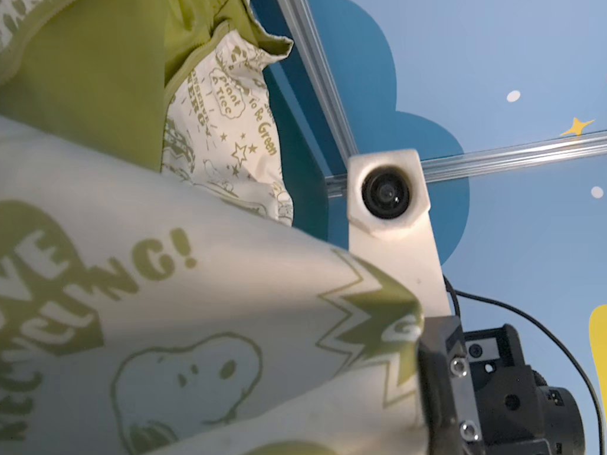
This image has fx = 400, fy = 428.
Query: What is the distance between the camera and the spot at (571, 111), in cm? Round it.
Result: 69 cm
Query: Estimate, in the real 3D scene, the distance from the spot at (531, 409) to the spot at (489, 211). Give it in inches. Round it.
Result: 28 in
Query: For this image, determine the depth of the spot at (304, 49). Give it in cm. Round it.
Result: 59 cm
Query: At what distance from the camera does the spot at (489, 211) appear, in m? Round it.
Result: 0.78 m
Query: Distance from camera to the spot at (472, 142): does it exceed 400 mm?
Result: yes
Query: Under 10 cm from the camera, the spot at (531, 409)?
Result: no
